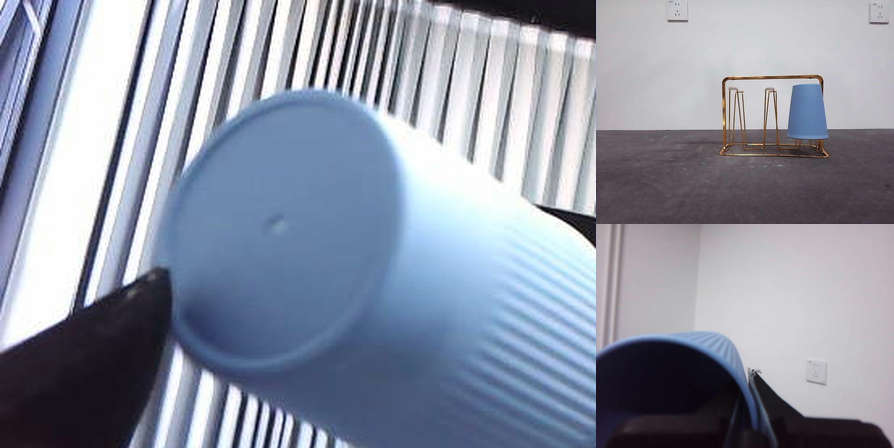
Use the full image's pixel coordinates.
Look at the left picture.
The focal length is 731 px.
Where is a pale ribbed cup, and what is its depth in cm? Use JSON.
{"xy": [404, 300], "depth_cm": 11.7}
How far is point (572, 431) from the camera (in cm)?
13.7
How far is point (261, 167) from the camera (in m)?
0.133
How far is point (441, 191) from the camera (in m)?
0.127
